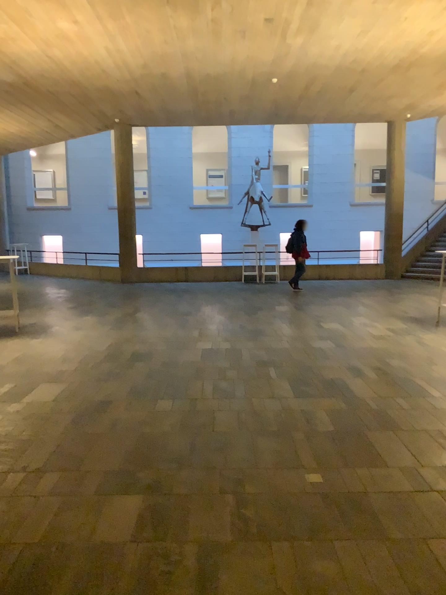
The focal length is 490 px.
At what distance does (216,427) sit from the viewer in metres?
3.86

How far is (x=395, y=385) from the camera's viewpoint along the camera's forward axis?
4.82 metres

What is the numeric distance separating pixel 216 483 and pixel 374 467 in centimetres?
104

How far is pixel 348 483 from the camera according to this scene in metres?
2.99

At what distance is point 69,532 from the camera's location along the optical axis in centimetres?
253

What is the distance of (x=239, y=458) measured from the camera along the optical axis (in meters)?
3.33

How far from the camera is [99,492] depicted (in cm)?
290

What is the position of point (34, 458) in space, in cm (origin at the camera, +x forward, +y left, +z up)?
(339, 129, -115)

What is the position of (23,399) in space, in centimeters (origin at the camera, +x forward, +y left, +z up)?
(454, 183, -100)

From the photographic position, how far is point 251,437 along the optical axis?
12.0ft

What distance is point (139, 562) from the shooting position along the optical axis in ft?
7.55

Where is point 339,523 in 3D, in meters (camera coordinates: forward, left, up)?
(2.59, -0.62, -1.22)

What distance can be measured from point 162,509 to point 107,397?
199 cm

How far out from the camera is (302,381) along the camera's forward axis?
4.98 meters

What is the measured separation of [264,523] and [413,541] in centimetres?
74
